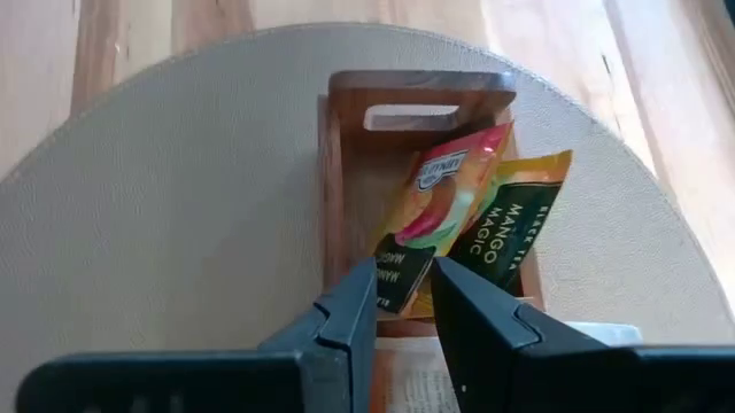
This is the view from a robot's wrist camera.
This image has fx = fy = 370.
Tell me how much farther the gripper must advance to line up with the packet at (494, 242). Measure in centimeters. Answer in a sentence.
Looking down the gripper's axis, the fingertips are behind the packet at (494, 242) by 2.4 cm.
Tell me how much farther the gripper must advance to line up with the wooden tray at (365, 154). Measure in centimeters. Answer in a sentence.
Looking down the gripper's axis, the fingertips are behind the wooden tray at (365, 154) by 8.2 cm.
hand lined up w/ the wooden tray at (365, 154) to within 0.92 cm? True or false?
false
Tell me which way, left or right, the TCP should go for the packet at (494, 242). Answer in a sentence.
Measured against the claw, the packet at (494, 242) lies right.
